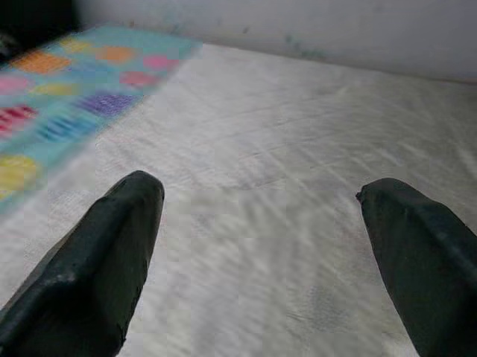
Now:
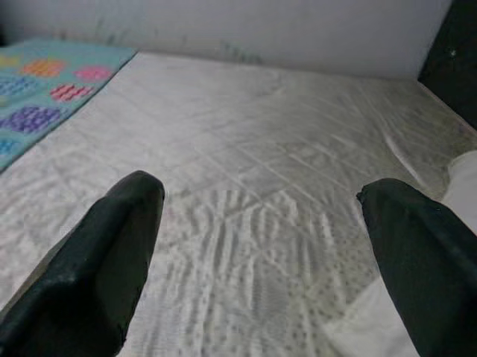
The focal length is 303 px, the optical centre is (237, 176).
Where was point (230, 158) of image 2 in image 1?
[290, 157]
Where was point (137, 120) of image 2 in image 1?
[199, 111]
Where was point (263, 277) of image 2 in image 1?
[321, 283]
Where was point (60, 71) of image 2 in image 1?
[129, 59]
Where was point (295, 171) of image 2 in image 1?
[358, 176]
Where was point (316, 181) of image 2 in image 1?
hidden
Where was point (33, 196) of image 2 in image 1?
[102, 176]
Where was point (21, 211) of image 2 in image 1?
[91, 189]
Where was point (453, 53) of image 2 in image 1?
out of view
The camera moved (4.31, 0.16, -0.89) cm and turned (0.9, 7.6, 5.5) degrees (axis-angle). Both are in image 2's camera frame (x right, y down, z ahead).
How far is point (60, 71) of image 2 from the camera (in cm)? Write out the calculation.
Match in image 1: (129, 59)
Lens distortion: small
Corrected for the turn = (129, 59) rotated by (-0.9, -7.6, -5.5) degrees = (71, 71)
Shift in x = 71 - 60 = 11 px
Pixels from centre = 71 - 237 = -166 px
Depth = (focal length × move right - pixels from centre × move ahead) / shift = (303 × 4.31 - (-166) × (-0.89)) / 11 = (1305.93 - 147.74) / 11 = 1158.19 / 11 = 105.3 cm
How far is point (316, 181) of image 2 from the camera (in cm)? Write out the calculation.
Match in image 1: hidden, so can't triangulate
Depth by eye ≈ 71.5 cm
